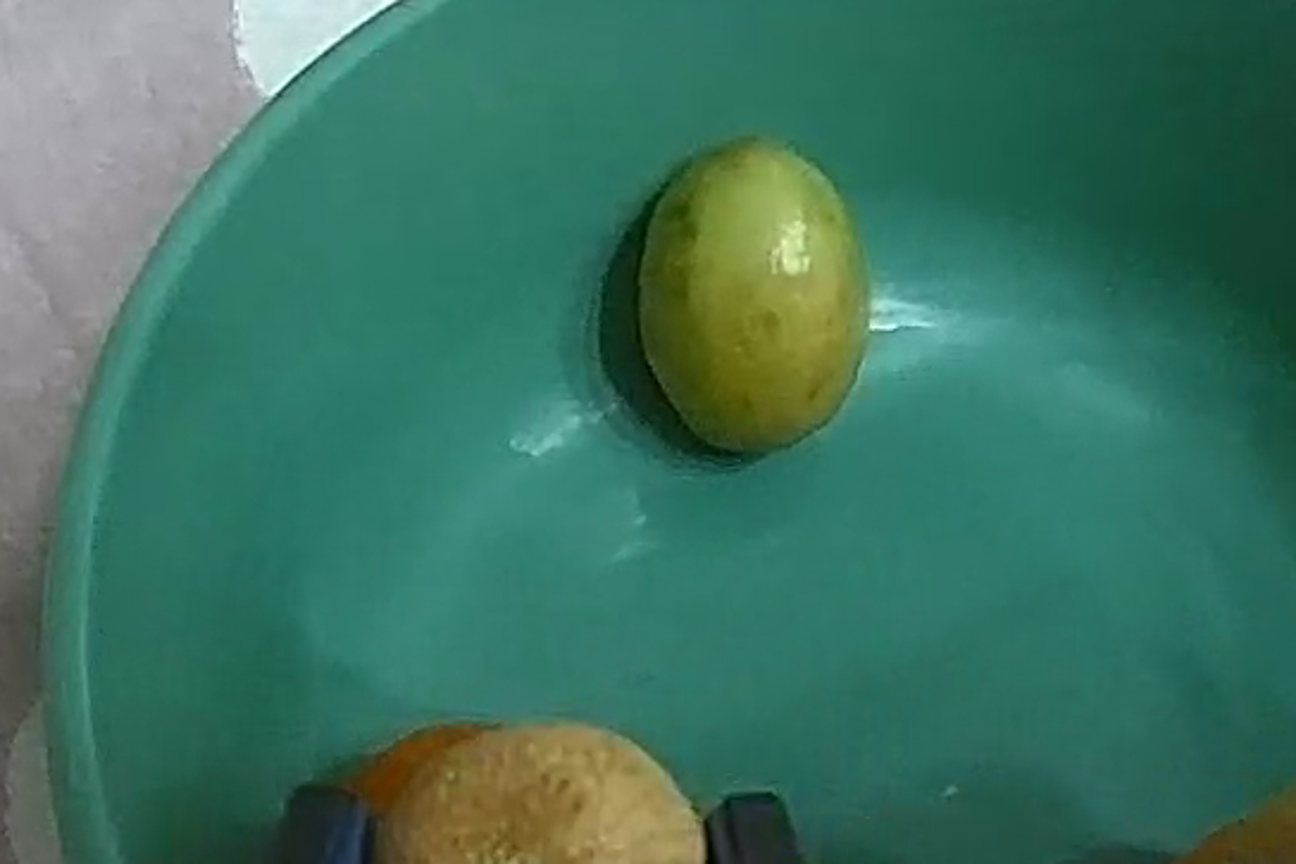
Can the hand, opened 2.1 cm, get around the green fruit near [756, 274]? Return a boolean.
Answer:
false
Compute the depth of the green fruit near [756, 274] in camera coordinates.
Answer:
20.2 cm
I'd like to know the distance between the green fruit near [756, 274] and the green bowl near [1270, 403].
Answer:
9.3 cm
